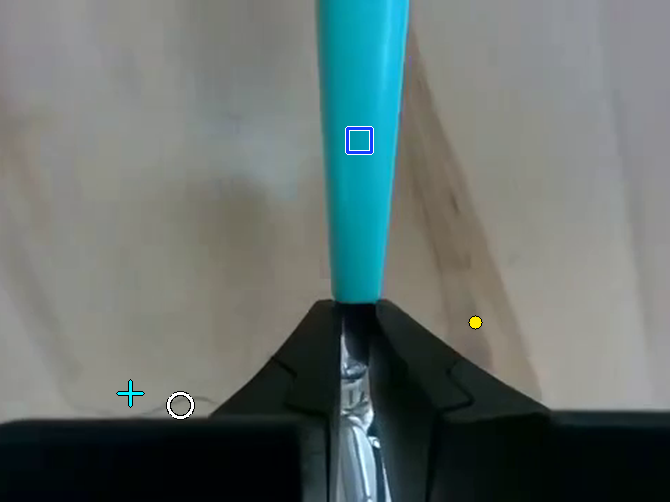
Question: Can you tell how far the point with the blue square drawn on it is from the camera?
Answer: In this image, the depth of the point with the blue square drawn on it is roughly 83 millimeters.

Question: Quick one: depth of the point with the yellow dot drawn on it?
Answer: From the viewpoint of this photo, the point with the yellow dot drawn on it is 135 millimeters away.

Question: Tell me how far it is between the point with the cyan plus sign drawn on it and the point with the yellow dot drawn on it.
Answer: In the real scene, the point with the cyan plus sign drawn on it and the point with the yellow dot drawn on it are separated by 110 millimeters, point to point.

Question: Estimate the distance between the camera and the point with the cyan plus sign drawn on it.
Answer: The point with the cyan plus sign drawn on it lies at roughly 143 millimeters from the camera.

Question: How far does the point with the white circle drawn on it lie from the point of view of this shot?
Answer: The depth of the point with the white circle drawn on it is 143 millimeters.

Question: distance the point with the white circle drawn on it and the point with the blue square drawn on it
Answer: The segment joining the point with the white circle drawn on it and the point with the blue square drawn on it has a length of 107 millimeters.

